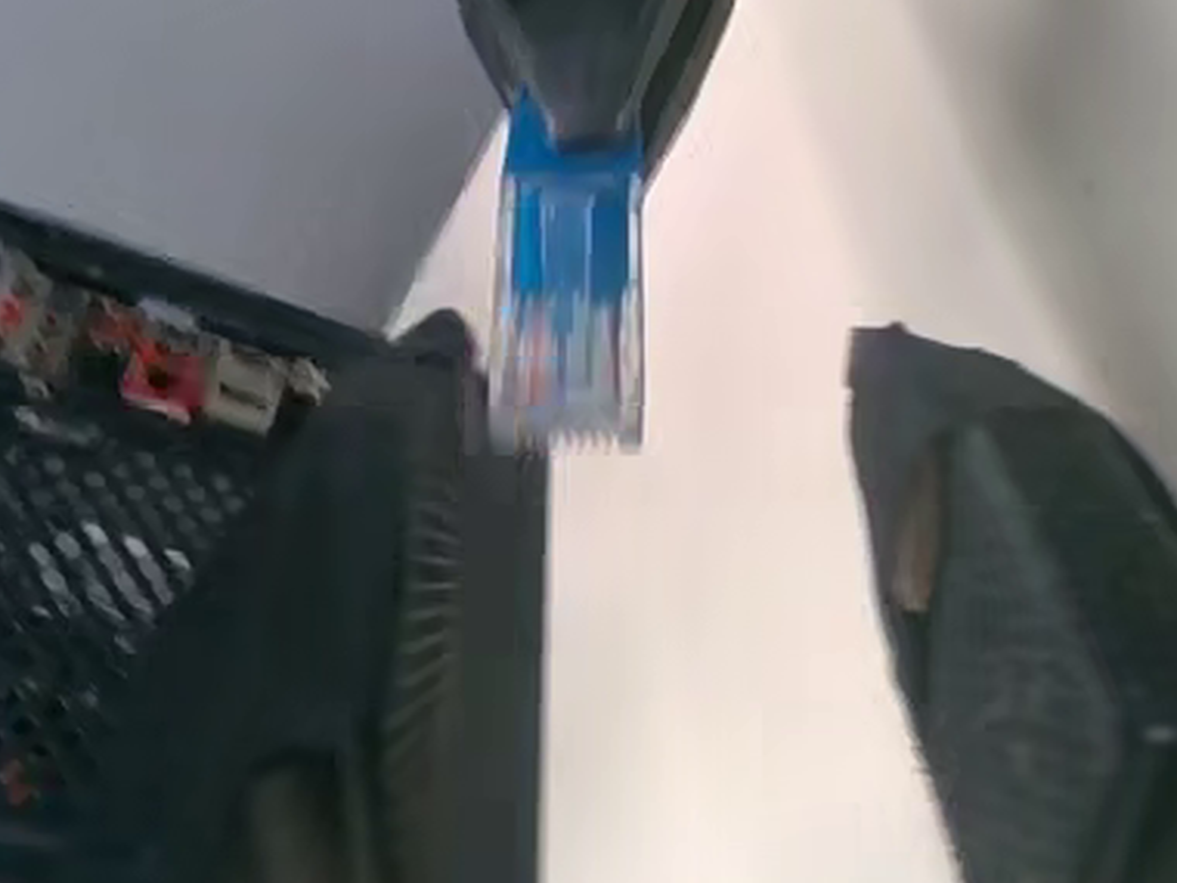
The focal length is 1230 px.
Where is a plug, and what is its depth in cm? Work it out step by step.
Pixel: (571, 314)
Edge pixels: (497, 272), (639, 272)
Span in the image = 639 - 497 = 142 px
Real span ~ 1.1 cm
Distance from the camera = focal length * real span / span in the image = 1230 * 1.1 / 142 = 9.5 cm
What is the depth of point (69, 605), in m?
0.292
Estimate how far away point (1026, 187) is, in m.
0.209
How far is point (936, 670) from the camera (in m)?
0.084
